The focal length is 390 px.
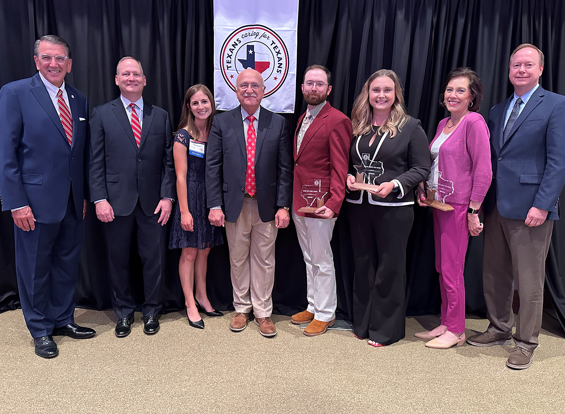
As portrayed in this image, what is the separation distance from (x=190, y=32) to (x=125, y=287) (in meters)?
2.07

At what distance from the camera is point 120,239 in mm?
2892

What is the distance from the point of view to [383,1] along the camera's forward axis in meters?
3.11

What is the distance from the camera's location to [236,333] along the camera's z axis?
296 centimetres

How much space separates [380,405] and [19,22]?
383 cm

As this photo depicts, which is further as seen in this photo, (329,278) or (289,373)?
(329,278)

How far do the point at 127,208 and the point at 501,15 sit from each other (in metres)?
3.23

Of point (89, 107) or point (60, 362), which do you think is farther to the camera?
point (89, 107)

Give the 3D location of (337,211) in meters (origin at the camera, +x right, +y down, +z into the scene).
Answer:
(0.38, 0.03, 2.74)

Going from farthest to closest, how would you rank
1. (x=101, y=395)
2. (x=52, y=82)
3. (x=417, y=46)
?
(x=417, y=46) > (x=52, y=82) > (x=101, y=395)

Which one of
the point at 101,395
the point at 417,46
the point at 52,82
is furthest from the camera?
the point at 417,46

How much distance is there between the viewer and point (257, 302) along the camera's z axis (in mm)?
3073

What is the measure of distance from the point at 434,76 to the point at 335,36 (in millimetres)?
868

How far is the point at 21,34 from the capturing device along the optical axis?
3184mm

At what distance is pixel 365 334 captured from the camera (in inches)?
115

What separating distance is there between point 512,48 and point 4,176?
3.81 metres

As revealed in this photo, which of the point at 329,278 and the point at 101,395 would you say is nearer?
the point at 101,395

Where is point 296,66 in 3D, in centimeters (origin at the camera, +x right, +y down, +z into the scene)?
(11, -115, 321)

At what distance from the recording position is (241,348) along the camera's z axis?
2732 mm

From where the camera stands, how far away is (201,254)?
3.16 m

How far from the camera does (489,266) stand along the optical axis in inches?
113

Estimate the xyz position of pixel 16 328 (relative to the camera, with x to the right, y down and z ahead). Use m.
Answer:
(-2.00, 0.91, 2.97)

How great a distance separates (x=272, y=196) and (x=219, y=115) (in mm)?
712
